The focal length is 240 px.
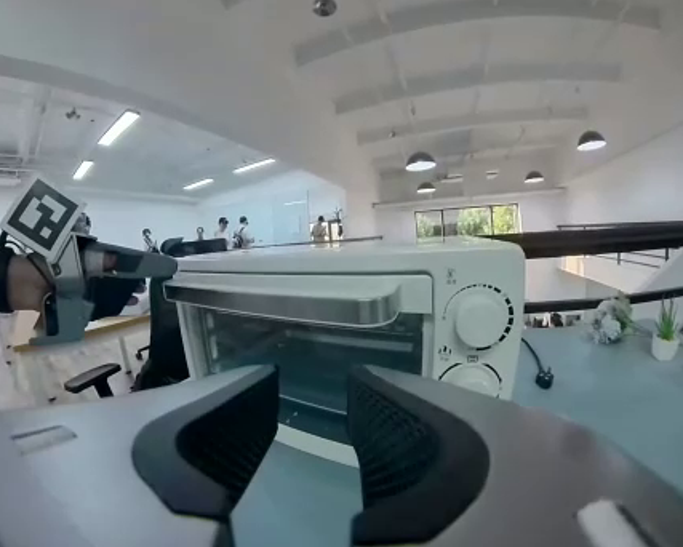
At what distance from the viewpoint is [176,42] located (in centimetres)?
115.8

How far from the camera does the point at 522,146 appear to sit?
4492mm

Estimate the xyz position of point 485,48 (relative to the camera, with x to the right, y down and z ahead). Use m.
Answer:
(2.227, -3.184, 2.439)

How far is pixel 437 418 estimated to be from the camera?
69mm

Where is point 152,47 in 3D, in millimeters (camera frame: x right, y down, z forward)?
(-1355, -1651, 1002)

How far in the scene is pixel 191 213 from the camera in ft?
16.82

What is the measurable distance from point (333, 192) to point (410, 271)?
4.94 meters

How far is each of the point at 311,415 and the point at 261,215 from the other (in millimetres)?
5120

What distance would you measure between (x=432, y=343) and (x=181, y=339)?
1.07 m

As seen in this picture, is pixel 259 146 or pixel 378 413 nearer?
pixel 378 413

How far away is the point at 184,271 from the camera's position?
0.968 ft

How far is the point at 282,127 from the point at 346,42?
1.49 metres

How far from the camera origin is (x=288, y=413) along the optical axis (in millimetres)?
344

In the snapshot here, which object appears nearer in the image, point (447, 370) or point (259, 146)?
point (447, 370)

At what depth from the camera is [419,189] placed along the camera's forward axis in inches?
211.22

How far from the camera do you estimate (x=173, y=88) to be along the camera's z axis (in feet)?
4.22

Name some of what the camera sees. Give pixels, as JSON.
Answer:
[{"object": "dark railing", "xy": [634, 237]}]

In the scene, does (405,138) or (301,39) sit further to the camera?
(405,138)
